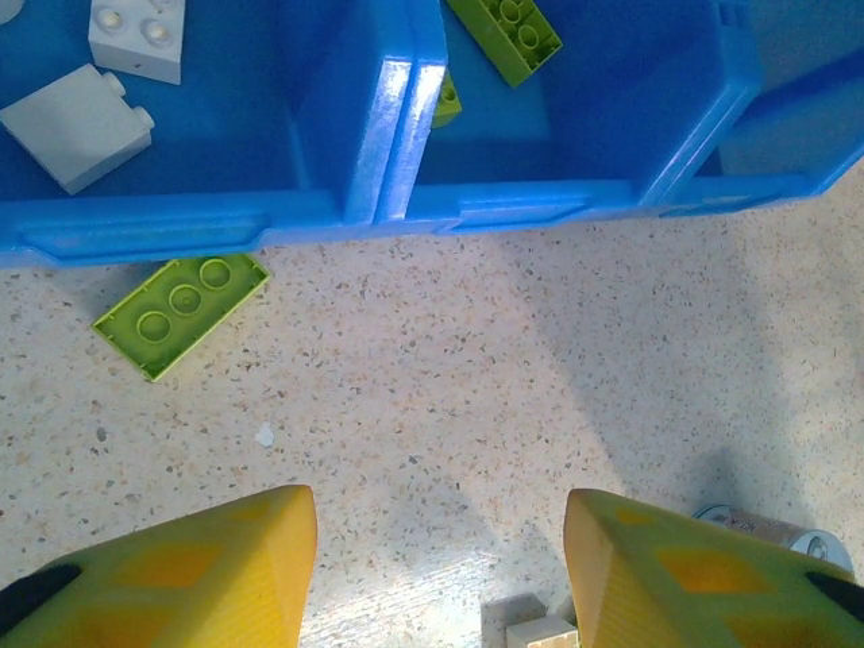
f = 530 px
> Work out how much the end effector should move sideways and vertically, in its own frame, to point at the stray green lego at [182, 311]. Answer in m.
0.106 meters left, 0.020 meters down
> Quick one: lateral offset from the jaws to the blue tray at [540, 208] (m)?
0.046 meters right
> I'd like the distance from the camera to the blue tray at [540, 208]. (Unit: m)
approximately 0.246 meters
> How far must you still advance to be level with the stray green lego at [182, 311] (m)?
approximately 0.124 meters
